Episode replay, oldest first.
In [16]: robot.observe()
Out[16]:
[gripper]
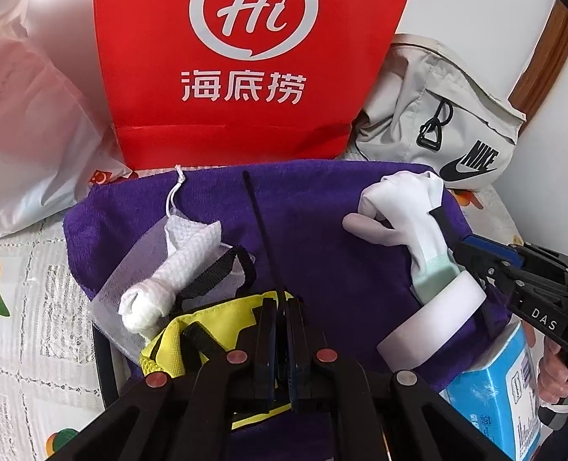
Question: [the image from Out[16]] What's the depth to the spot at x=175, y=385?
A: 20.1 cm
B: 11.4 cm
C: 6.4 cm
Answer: C

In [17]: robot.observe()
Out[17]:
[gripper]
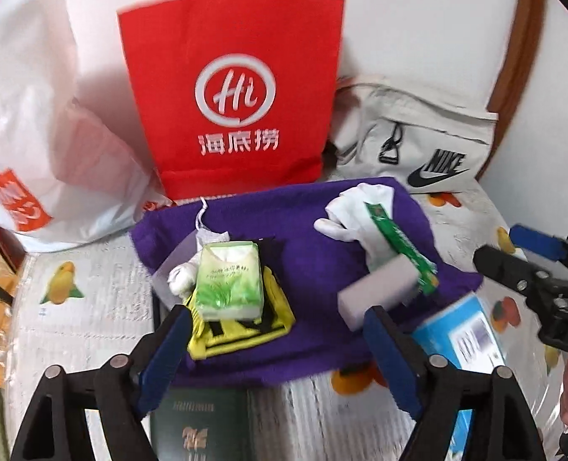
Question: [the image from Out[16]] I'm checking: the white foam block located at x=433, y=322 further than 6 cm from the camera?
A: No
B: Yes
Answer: B

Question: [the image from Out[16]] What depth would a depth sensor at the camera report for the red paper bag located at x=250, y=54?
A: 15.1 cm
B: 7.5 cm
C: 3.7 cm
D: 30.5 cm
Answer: A

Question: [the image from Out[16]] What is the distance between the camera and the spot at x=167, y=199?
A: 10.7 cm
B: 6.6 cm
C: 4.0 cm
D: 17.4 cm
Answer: D

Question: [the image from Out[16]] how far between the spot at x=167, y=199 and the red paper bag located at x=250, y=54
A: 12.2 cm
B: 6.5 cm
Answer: A

